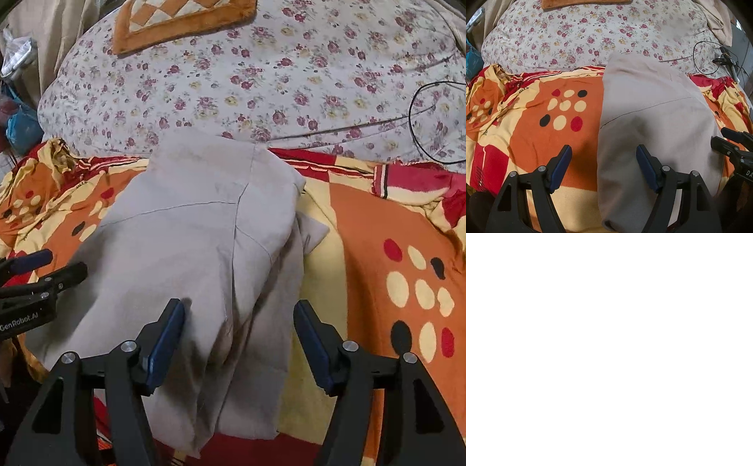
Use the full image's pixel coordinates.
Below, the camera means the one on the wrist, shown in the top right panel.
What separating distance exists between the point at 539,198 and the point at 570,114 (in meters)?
0.193

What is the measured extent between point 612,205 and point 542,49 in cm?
51.6

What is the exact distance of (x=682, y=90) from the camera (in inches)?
6.33

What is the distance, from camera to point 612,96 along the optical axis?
0.171 metres

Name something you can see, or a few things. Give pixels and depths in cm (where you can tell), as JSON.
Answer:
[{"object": "clip", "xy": [720, 60]}, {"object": "floral quilt", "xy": [581, 35], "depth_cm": 33.3}, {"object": "large grey garment", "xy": [654, 116], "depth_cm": 13.1}]

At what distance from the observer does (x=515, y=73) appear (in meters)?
0.368

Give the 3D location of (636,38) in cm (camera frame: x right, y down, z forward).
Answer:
(12.5, -30.7, 33.8)

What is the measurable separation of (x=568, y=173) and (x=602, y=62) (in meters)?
0.376

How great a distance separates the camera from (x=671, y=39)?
33.6 centimetres

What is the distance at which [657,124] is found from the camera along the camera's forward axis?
0.412ft

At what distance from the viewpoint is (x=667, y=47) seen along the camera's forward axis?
345mm

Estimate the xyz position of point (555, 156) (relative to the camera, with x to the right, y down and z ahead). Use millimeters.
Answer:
(-84, 66, 168)

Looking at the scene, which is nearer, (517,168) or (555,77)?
(517,168)

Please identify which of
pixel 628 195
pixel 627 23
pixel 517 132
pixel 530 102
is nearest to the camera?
pixel 628 195

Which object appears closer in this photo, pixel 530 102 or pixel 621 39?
pixel 530 102

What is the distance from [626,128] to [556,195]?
0.150 metres

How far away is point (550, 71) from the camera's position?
0.387m

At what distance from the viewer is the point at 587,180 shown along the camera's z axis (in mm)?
149
